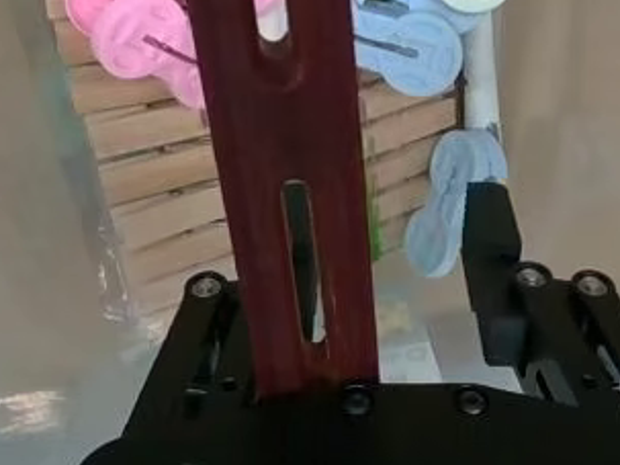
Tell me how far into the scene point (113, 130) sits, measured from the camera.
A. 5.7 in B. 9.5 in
B.
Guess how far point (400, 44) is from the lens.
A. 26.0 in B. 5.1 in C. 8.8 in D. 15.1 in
C.
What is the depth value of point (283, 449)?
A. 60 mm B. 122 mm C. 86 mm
B.
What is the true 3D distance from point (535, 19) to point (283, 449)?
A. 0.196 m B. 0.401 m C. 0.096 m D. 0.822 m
A.
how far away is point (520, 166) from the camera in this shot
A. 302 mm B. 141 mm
A.
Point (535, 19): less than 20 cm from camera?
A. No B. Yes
A.
